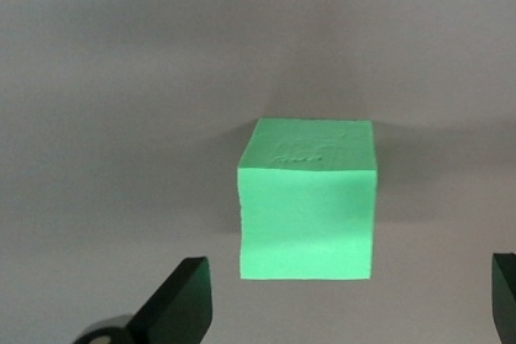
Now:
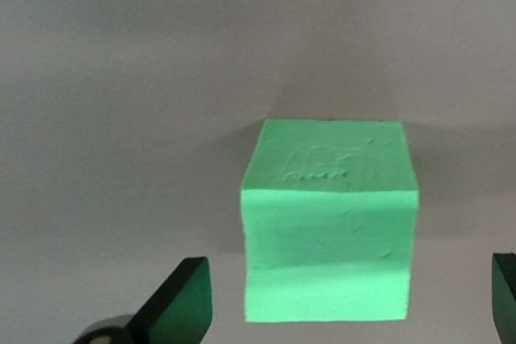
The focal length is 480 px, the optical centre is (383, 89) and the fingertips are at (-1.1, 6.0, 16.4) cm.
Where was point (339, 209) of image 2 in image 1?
[315, 184]
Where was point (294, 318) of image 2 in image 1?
[279, 276]
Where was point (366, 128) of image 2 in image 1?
[341, 126]
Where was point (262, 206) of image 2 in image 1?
[253, 181]
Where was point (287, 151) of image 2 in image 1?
[275, 141]
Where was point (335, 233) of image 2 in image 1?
[311, 204]
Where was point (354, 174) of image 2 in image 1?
[328, 158]
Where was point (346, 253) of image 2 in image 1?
[321, 221]
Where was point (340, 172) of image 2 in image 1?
[316, 156]
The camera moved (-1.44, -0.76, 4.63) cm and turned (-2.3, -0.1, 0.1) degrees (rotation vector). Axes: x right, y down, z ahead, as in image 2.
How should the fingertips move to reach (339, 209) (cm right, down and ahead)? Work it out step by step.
Match in image 1: (315, 184)
Lens distortion: small
Without the rotation = (315, 184) rotated by (2.3, 0.1, -0.1) degrees = (316, 164)
Parallax in y = 164 - 209 = -45 px
Pixels from centre = 164 - 89 = 75 px
Depth = (focal length × move down - pixels from centre × move ahead) / parallax = (480 × (-0.76) - 75 × 4.63) / (-45) = (-364.8 - 347.25) / (-45) = -712.05 / (-45) = 15.8 cm
Right of the camera = (x - centre x) × depth / focal length = (339 - 383) × 15.8 / 480 = -1.4 cm
Down from the camera = (y - centre y) × depth / focal length = (209 - 89) × 15.8 / 480 = 4.0 cm
From the fingertips = (right, down, depth) - fingertips = (-1.4, 4.0, 15.8) - (-1.1, 6.0, 16.4) = (-0.3, -2.0, -0.6) cm
Between the fingers? no
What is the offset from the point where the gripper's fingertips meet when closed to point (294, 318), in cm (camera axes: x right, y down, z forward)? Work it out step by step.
Match in image 1: (279, 276)
Lens distortion: small
Without the rotation = (279, 276) rotated by (2.3, 0.1, -0.1) degrees = (282, 254)
Parallax in y = 254 - 318 = -64 px
Pixels from centre = 254 - 89 = 165 px
Depth = (focal length × move down - pixels from centre × move ahead) / parallax = (480 × (-0.76) - 165 × 4.63) / (-64) = (-364.8 - 763.95) / (-64) = -1128.75 / (-64) = 17.6 cm
Right of the camera ≈ -3.3 cm
Down from the camera ≈ 8.6 cm
From the fingertips = (right, down, depth) - fingertips = (-3.3, 8.6, 17.6) - (-1.1, 6.0, 16.4) = (-2.2, 2.6, 1.2) cm
Between the fingers? no
